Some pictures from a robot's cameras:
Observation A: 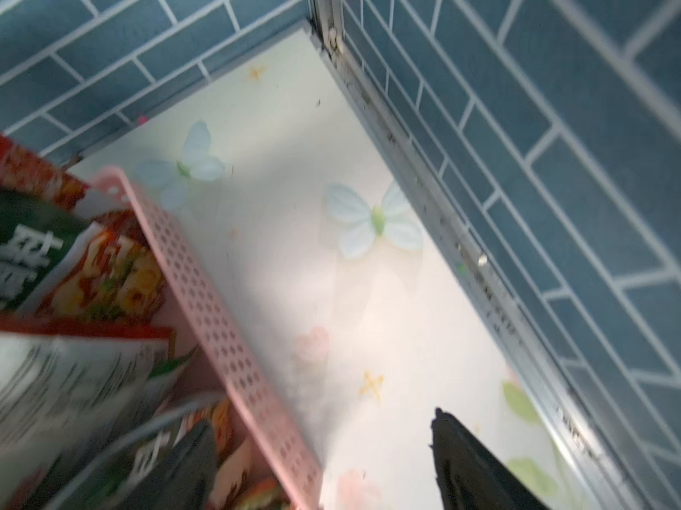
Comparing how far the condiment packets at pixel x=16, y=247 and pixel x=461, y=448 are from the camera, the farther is the condiment packets at pixel x=16, y=247.
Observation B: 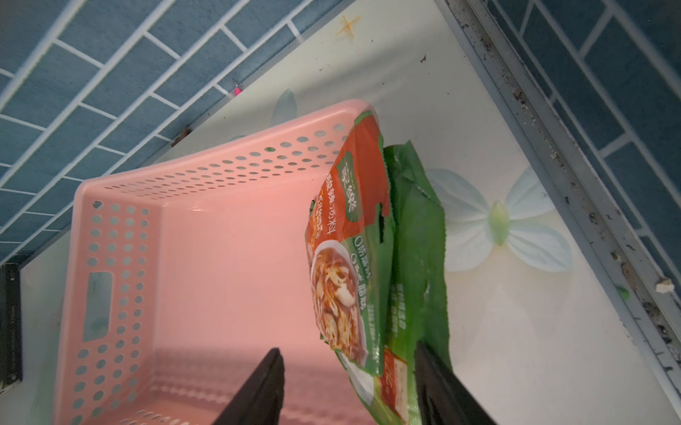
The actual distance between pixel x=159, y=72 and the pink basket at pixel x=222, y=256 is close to 9 inches.
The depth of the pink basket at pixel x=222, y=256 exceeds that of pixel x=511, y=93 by 2 inches.
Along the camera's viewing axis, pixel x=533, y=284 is 7 inches out.
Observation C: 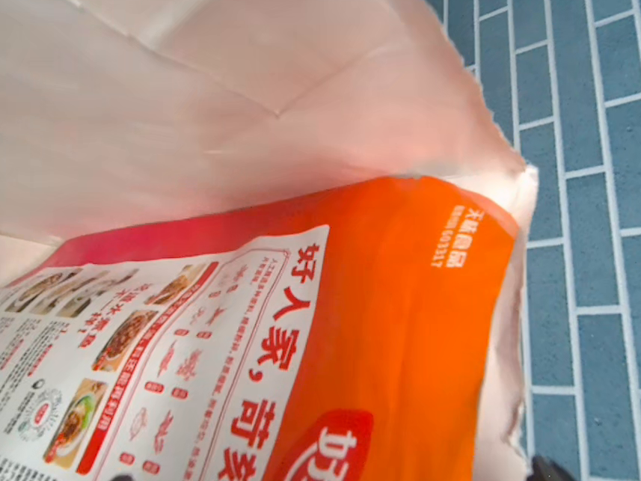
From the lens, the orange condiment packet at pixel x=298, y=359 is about 4 inches away.
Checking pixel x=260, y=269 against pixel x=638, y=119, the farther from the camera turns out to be pixel x=638, y=119.
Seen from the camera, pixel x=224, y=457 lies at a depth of 4 inches.
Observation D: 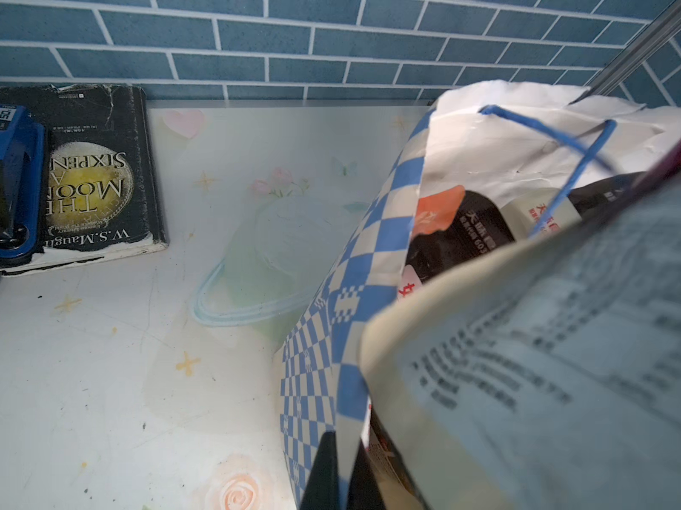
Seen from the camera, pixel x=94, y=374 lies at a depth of 11 inches.
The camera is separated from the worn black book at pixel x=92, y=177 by 13 inches.
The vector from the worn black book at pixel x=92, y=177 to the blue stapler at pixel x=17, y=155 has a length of 2 inches.
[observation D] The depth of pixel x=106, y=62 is 15 inches.
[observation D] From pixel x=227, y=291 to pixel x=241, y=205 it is 4 inches.
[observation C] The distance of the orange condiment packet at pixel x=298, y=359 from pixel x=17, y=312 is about 6 inches.
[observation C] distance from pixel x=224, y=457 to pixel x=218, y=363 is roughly 1 inch
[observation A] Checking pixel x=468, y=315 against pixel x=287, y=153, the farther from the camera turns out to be pixel x=287, y=153.
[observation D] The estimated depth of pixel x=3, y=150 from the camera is 11 inches.
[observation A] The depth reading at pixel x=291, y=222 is 13 inches.
